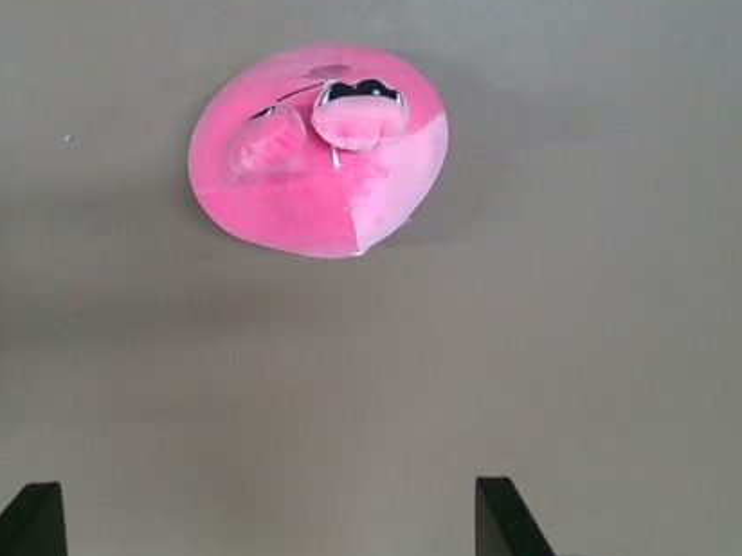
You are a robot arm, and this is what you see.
In this wrist-cam shot, is the toy near [319, 146] on the left or the right side of the fingers? right
How far vertically does the toy near [319, 146] sit from the gripper's forward line, in the gripper's own frame? (in inches) Number only. Count up as positive. 3.3
By how much should the gripper move forward to bring its tips level with the toy near [319, 146]? (in inches) Number only. 10.7
